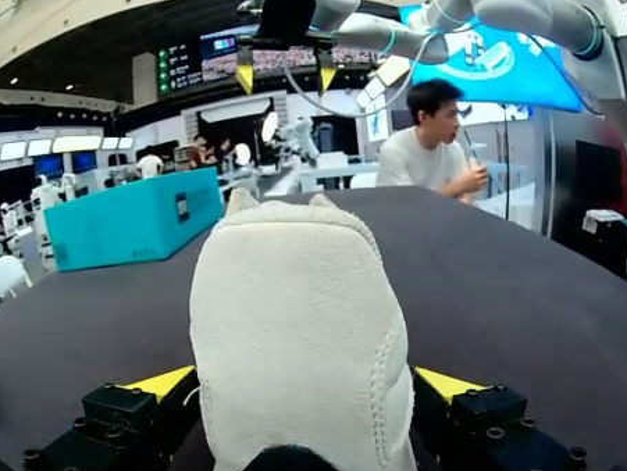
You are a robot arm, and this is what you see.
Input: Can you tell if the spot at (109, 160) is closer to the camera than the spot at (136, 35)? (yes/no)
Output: No
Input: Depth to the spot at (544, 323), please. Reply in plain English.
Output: 18.6 centimetres or so.
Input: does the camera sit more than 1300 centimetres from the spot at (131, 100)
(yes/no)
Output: No
